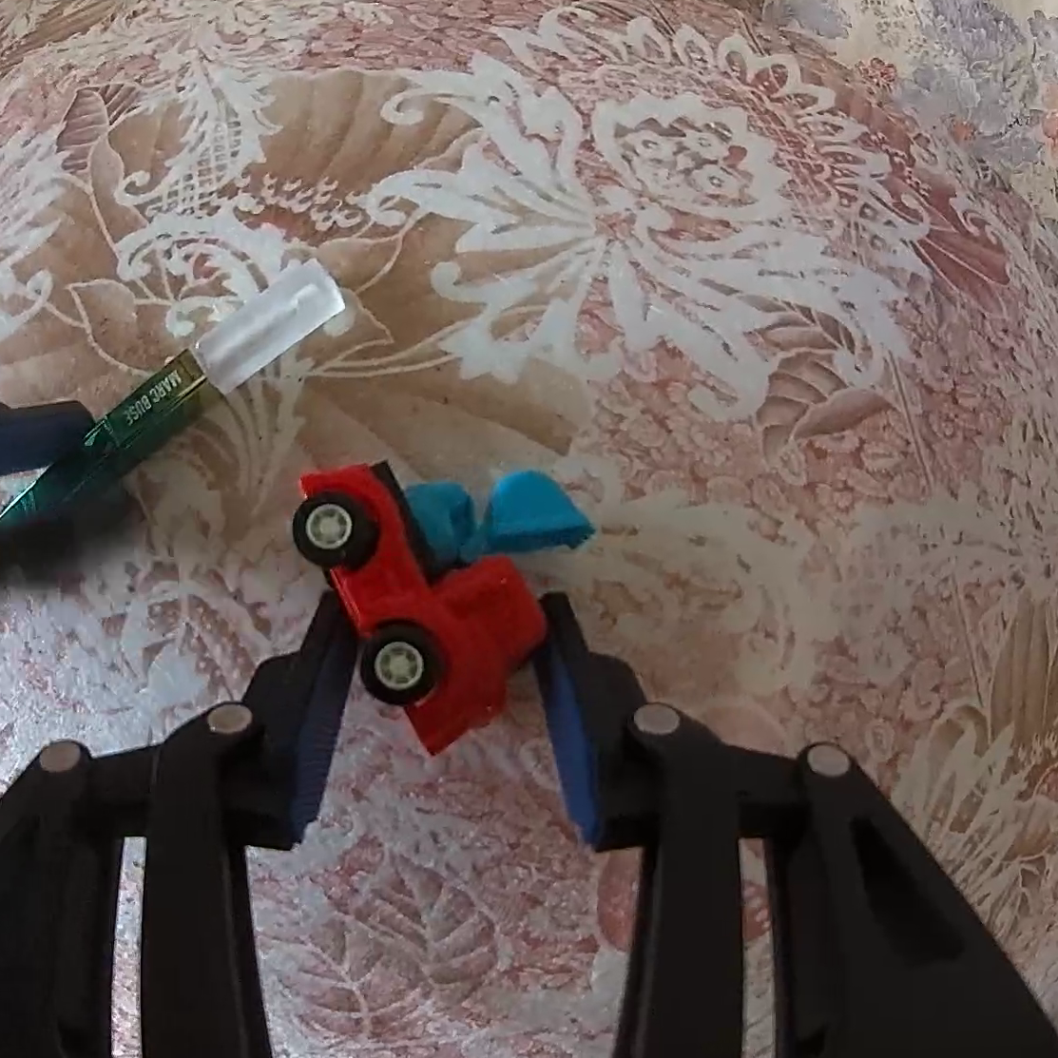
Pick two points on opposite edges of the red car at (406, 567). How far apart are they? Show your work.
Real size ≈ 5.0 cm
Opposite edges: (347, 467), (494, 716)
Size in the image = √((494 - 347)² + (716 - 467)²) = 289 px
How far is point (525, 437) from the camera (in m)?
0.13
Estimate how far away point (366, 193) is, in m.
0.15
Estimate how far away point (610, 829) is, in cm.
6.3
